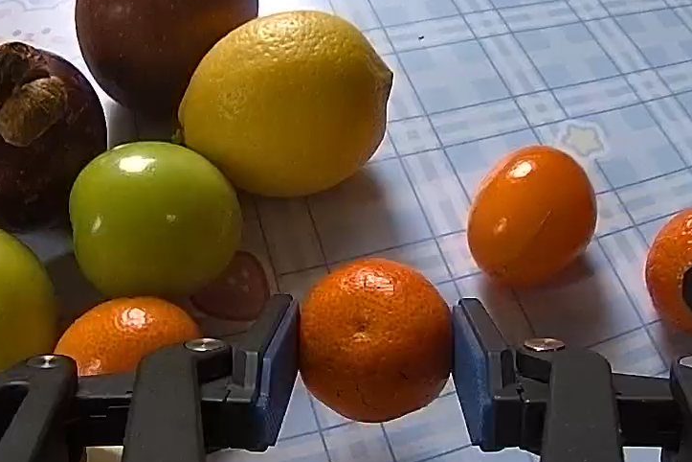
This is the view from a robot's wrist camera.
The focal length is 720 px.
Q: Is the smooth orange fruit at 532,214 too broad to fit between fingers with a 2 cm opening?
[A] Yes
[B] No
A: [A] Yes
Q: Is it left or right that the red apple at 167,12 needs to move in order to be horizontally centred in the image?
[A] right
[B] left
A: [A] right
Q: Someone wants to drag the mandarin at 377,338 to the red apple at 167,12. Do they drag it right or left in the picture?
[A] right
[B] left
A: [B] left
